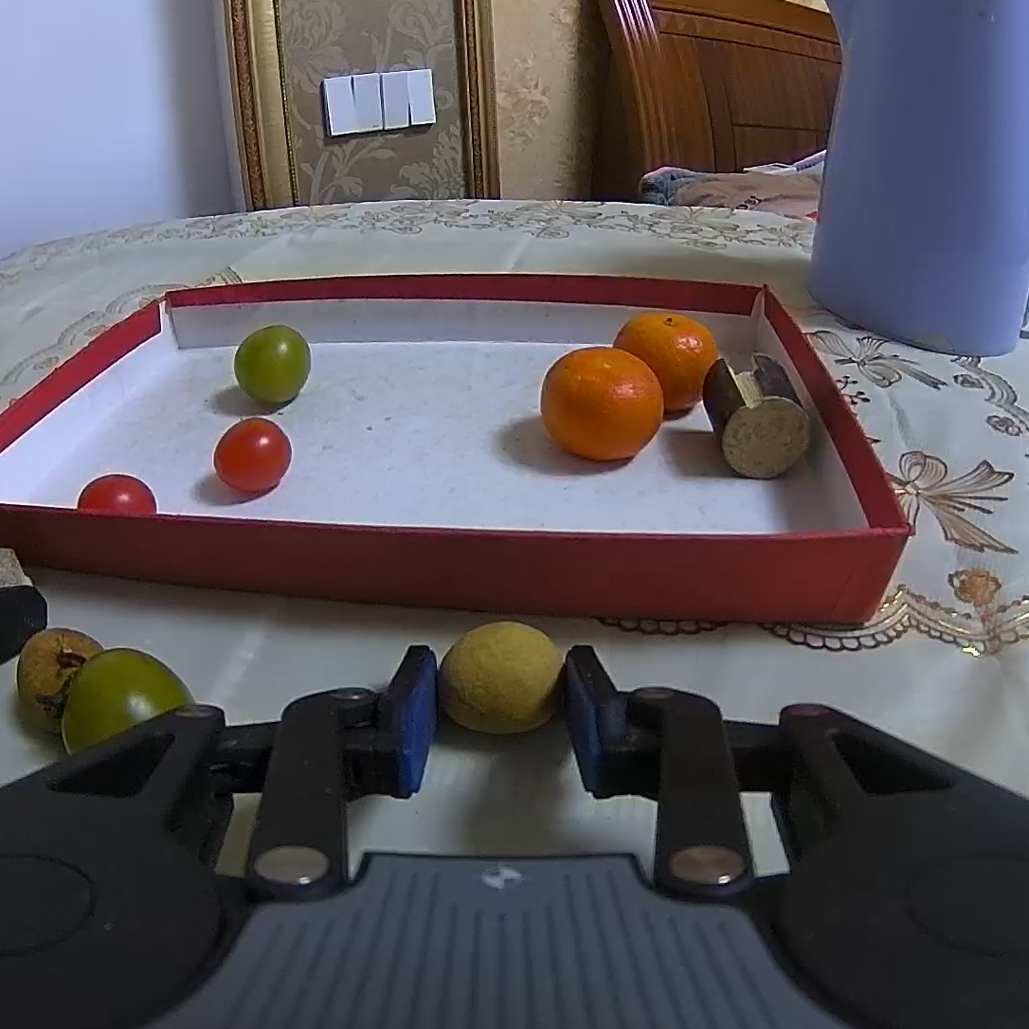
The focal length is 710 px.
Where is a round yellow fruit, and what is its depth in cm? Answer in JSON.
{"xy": [501, 673], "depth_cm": 13.6}
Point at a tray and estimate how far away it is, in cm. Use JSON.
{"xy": [425, 568], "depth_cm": 18.0}
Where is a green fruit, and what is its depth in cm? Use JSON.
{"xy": [122, 696], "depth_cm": 13.5}
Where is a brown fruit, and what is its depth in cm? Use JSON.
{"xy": [51, 658], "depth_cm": 15.0}
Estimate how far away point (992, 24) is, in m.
0.244
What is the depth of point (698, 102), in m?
1.135
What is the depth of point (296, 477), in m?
0.252
